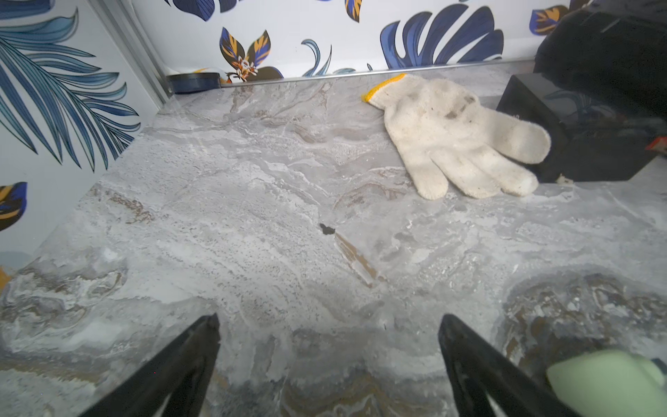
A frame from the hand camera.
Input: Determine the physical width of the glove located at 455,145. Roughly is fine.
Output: about 7in
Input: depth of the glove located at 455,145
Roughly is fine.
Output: about 9in
